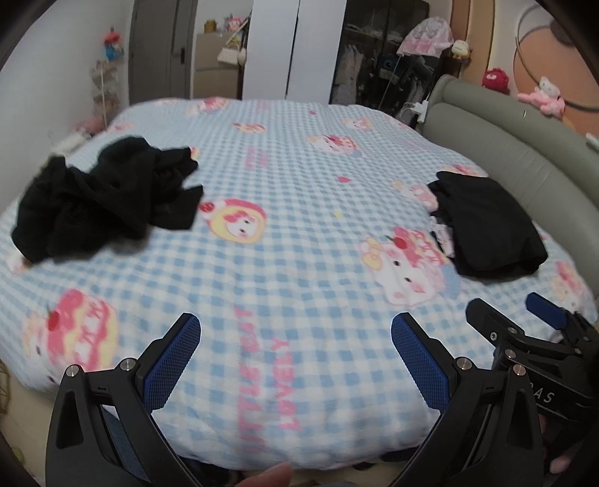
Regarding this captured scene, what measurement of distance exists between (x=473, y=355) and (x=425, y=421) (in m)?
0.139

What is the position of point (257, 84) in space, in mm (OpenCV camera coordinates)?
(-336, -1425, 1651)

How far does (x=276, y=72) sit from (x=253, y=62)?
233 millimetres

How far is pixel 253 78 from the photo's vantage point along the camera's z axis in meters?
1.616

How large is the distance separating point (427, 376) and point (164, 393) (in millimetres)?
95

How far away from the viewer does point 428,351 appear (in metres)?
0.070

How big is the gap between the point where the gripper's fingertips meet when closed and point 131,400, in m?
0.100

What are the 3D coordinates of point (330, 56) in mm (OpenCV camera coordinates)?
(297, -1660, 1497)

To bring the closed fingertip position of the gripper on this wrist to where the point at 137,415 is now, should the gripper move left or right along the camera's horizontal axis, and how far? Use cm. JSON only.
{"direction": "left", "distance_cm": 4.1}

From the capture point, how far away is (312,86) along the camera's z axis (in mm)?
1687

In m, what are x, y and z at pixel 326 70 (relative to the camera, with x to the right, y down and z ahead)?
(0.270, -1.544, 1.592)

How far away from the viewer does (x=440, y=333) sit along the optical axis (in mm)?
275

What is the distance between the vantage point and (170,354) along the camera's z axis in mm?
72

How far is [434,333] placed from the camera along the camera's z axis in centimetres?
27.6

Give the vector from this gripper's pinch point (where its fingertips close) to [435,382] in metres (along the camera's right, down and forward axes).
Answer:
(0.048, 0.012, -0.072)

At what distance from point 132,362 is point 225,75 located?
7.561 feet

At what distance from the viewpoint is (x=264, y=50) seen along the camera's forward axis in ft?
4.713

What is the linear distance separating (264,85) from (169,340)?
215.8 centimetres

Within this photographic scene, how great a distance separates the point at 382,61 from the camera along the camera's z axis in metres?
1.514

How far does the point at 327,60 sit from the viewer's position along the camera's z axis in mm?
1524

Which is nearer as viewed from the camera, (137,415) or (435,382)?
(137,415)
